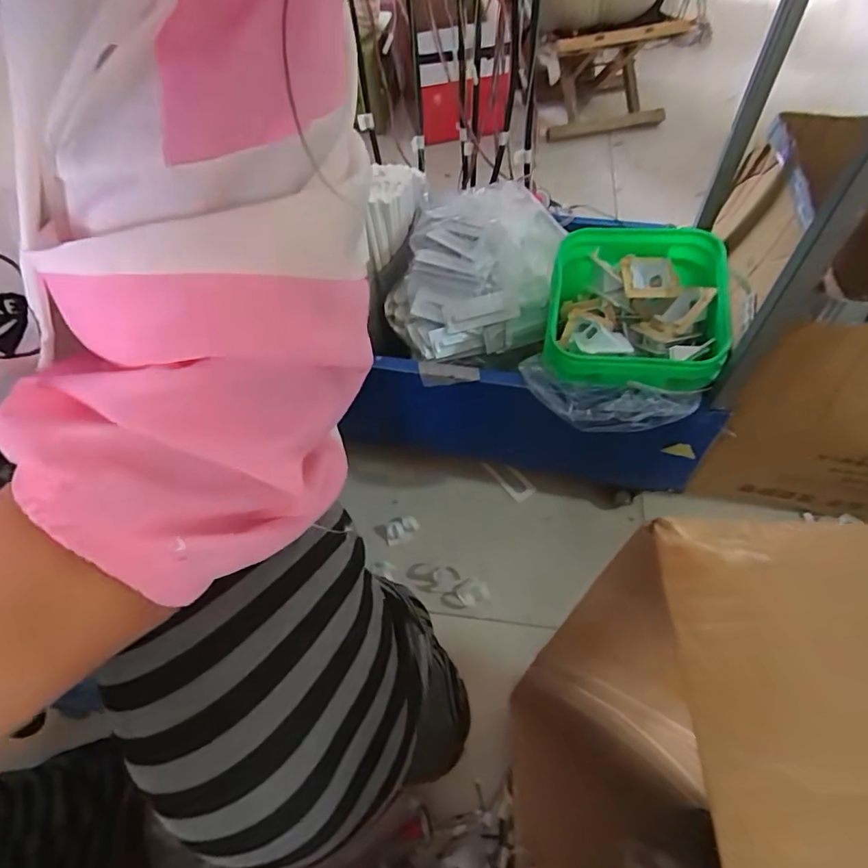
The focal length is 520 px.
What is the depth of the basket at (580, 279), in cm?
66.8
